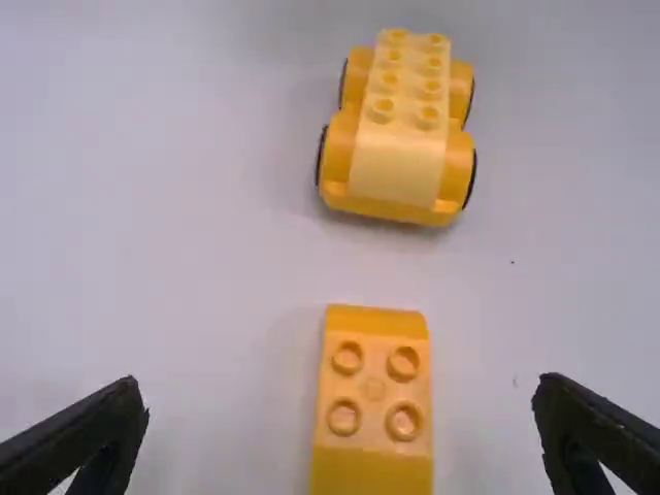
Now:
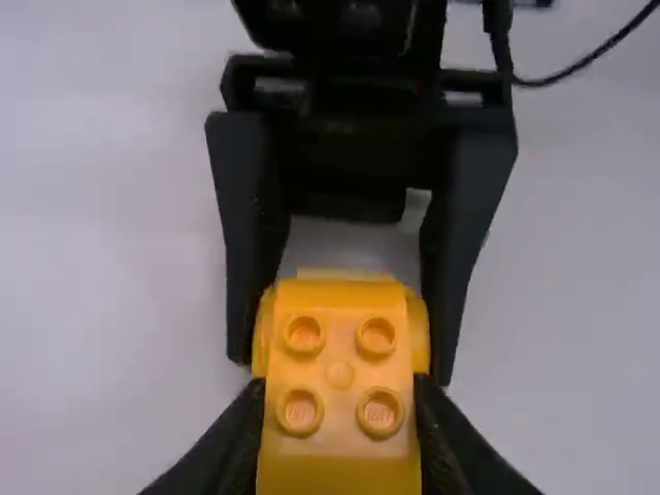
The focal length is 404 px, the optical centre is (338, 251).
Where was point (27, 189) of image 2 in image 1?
[133, 25]
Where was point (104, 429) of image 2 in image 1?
[230, 163]
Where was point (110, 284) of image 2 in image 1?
[215, 84]
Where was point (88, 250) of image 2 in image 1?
[193, 64]
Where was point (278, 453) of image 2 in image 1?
moved
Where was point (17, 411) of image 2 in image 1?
[165, 152]
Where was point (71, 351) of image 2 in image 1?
[195, 121]
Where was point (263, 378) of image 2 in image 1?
on the gripper
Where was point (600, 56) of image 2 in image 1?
out of view
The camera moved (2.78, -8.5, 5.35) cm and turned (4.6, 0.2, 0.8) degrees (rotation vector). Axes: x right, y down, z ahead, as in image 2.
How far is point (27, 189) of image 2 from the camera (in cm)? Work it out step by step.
Same point in image 1: (133, 25)
Lens distortion: small
Corrected for the turn = (133, 25) rotated by (-4.6, -0.2, -0.8) degrees = (137, 68)
Disparity in y = 68 - 189 = -121 px
Pixels from centre = 68 - 251 = -183 px
Depth = (focal length · move down - pixels from centre · move ahead) / disparity = (404 · (-8.5) - (-183) · 5.35) / (-121) = (-3434 - (-979.05)) / (-121) = -2454.95 / (-121) = 20.3 cm
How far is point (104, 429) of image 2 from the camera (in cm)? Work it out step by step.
Same point in image 1: (230, 163)
Lens distortion: small
Corrected for the turn = (230, 163) rotated by (-4.6, -0.2, -0.8) degrees = (229, 198)
Disparity in y = 198 - 429 = -231 px
Pixels from centre = 198 - 251 = -53 px
Depth = (focal length · move down - pixels from centre · move ahead) / disparity = (404 · (-8.5) - (-53) · 5.35) / (-231) = (-3434 - (-283.55)) / (-231) = -3150.45 / (-231) = 13.6 cm
